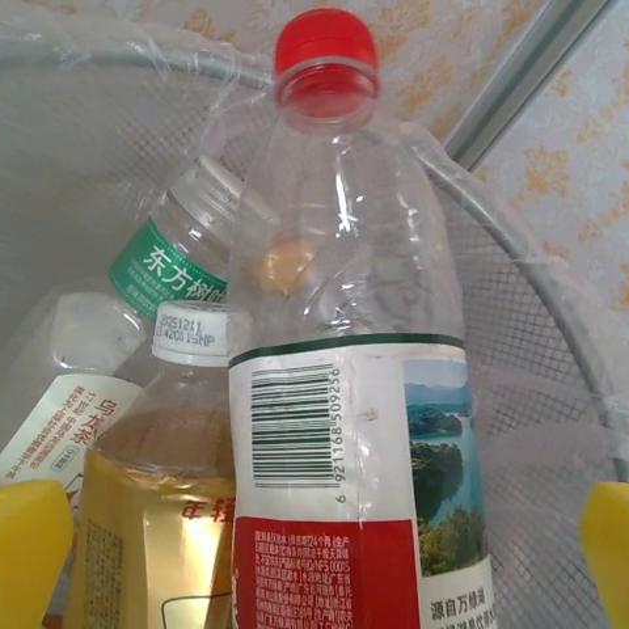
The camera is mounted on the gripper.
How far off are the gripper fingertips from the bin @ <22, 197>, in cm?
Distance from the claw tips to the bin @ <22, 197> is estimated at 16.0cm.

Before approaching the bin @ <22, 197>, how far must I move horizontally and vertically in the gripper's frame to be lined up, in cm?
To line the gripper up with the bin @ <22, 197> in its own frame, it should move 10.9cm left and 3.0cm up.

